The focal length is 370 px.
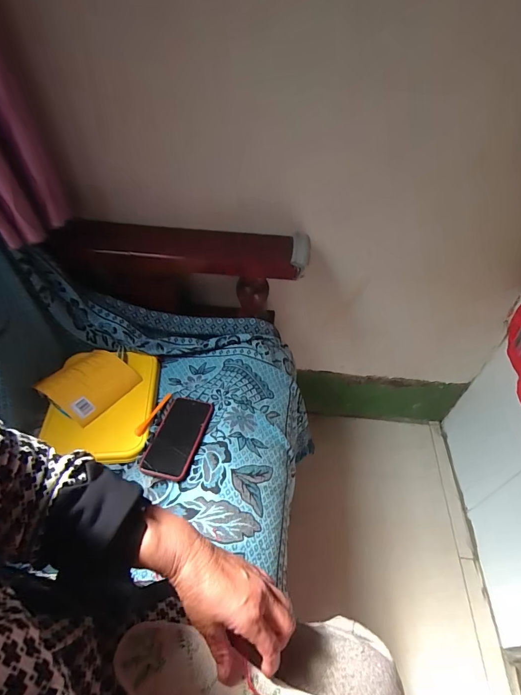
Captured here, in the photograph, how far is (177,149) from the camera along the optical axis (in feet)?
2.746

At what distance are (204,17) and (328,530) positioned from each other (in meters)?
0.990

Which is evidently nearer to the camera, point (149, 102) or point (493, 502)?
point (149, 102)

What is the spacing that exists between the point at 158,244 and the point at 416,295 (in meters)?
0.599

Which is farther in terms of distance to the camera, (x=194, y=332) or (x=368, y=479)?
(x=368, y=479)

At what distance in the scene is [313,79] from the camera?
0.596 meters

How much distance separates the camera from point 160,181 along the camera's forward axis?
3.147 feet

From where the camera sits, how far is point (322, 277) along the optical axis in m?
0.890

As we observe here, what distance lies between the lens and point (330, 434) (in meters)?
1.146

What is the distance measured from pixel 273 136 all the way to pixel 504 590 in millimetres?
1140

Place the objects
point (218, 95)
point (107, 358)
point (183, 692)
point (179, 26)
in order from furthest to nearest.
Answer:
point (107, 358) → point (218, 95) → point (179, 26) → point (183, 692)

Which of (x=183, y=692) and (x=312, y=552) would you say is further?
(x=312, y=552)

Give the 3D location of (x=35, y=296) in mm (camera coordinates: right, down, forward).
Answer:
(-418, -89, 703)

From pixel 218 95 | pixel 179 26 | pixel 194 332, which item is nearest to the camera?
pixel 179 26

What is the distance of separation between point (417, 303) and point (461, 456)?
1.706ft

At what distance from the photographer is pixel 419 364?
1038 mm

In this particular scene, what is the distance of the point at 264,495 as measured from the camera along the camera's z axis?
22.50 inches

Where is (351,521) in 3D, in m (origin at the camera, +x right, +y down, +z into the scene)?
(0.248, 0.479, 0.965)

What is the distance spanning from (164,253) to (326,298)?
40.1 cm

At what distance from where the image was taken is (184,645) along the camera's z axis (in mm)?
330

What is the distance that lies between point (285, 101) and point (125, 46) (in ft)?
0.823

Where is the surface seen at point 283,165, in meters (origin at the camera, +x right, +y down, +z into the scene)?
(0.052, -0.404, 0.882)

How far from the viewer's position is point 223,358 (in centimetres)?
78.3
